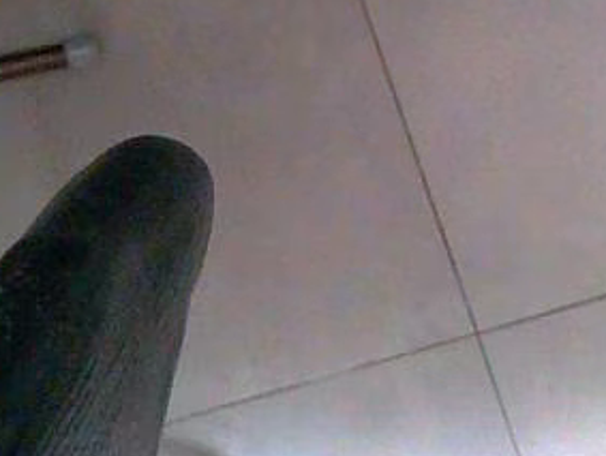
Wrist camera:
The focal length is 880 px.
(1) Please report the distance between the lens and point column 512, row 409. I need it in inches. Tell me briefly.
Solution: Maybe 25.7 inches.
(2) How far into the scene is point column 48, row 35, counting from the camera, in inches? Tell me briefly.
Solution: Close to 29.0 inches.
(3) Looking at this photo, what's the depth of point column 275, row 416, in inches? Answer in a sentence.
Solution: It's 28.3 inches away.
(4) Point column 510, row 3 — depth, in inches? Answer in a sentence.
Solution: It's 24.0 inches away.
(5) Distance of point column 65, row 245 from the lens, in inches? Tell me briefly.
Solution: Looks like 3.2 inches.
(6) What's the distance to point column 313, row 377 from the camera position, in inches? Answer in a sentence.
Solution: The depth is 27.6 inches.
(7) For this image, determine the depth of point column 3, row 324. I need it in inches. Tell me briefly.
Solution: 2.8 inches from the camera.
